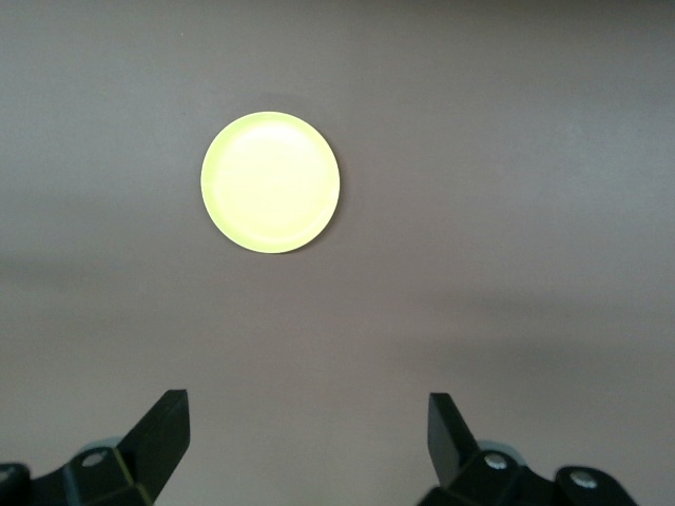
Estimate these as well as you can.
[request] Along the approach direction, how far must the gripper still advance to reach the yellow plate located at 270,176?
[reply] Roughly 41 centimetres.
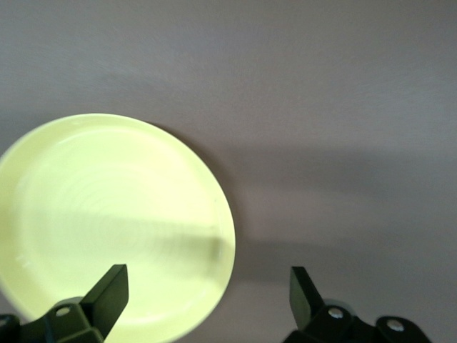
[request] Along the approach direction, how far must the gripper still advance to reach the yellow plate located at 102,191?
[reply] Roughly 5 centimetres.
